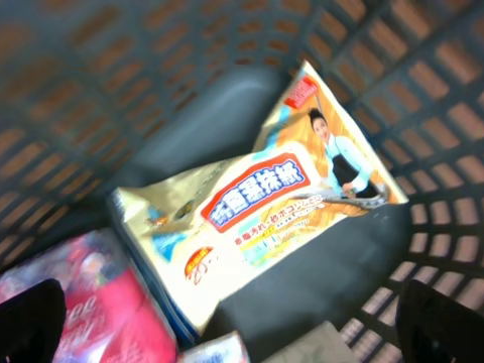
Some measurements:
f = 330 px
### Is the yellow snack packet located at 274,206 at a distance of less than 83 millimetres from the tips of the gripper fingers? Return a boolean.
False

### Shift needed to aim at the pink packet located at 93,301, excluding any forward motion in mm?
91 millimetres to the left and 102 millimetres down, roughly.

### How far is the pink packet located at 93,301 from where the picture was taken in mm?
The camera is 226 millimetres from the pink packet located at 93,301.

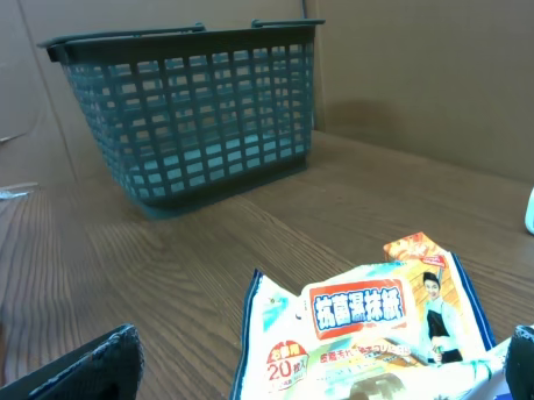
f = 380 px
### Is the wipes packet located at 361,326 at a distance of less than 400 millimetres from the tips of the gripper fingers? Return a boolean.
True

